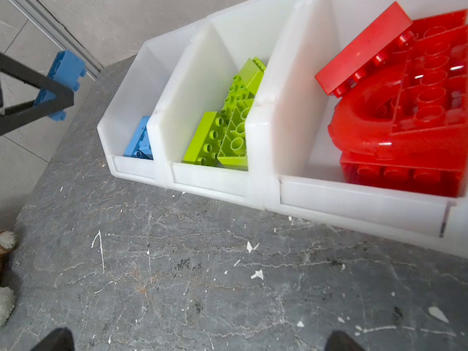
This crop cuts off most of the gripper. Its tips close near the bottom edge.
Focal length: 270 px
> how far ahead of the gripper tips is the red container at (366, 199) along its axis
Estimated 7.6 cm.
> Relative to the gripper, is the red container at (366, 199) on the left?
Nope
